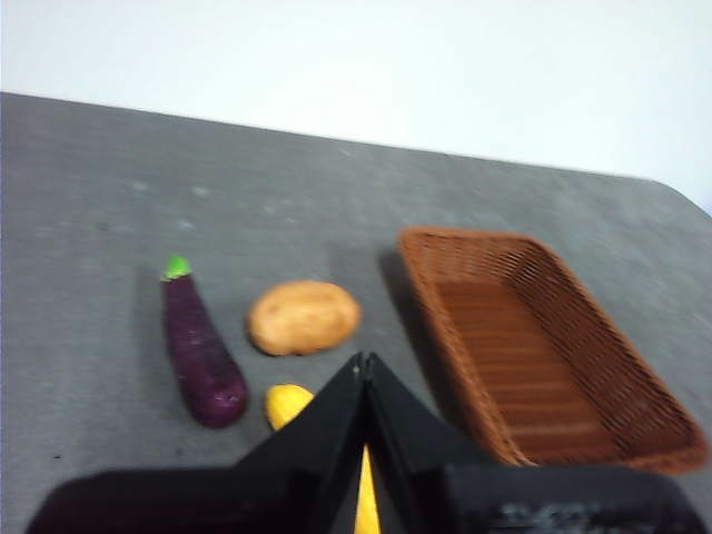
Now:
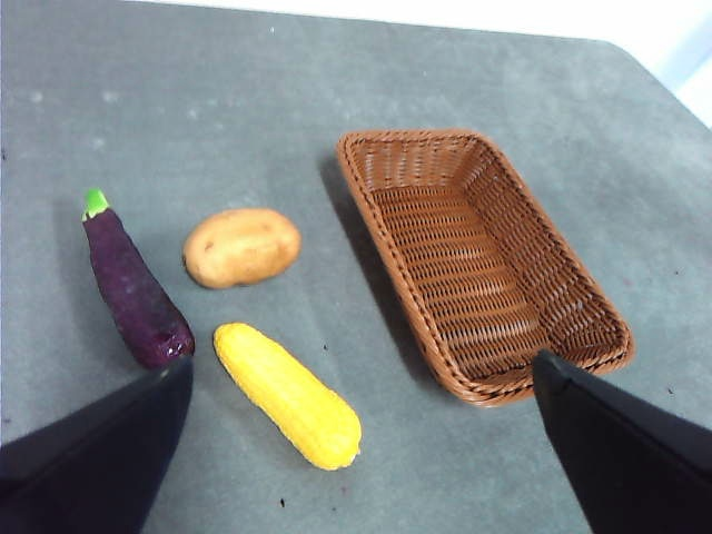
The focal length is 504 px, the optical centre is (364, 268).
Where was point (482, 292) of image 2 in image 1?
[540, 388]
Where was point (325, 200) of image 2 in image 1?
[382, 289]
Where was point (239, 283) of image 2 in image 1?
[296, 349]
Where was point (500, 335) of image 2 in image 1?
[559, 431]
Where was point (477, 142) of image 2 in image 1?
[532, 246]
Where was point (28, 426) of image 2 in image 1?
[77, 465]
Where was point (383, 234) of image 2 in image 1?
[439, 312]
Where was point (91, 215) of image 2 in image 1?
[170, 277]
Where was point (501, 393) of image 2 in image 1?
hidden
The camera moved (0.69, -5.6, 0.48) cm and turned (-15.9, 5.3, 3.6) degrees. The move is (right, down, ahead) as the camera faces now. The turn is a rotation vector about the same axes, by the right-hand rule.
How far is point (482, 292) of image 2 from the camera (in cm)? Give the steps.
Match in image 1: (540, 388)
Lens distortion: small
With the camera's turn undone = (540, 388) rotated by (15.9, -5.3, -3.6) degrees = (488, 235)
Shift in y = 235 - 292 = -57 px
Pixels from centre = 235 - 268 = -33 px
Depth = (focal length * move down - pixels from centre * move ahead) / shift = (504 * (-5.6) - (-33) * 0.48) / (-57) = (-2822.4 - (-15.84)) / (-57) = -2806.56 / (-57) = 49.2 cm
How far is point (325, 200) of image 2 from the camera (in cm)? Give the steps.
Match in image 1: (382, 289)
Lens distortion: small
With the camera's turn undone = (382, 289) rotated by (15.9, -5.3, -3.6) degrees = (332, 147)
Shift in y = 147 - 200 = -53 px
Pixels from centre = 147 - 268 = -121 px
Depth = (focal length * move down - pixels from centre * move ahead) / shift = (504 * (-5.6) - (-121) * 0.48) / (-53) = (-2822.4 - (-58.08)) / (-53) = -2764.32 / (-53) = 52.2 cm
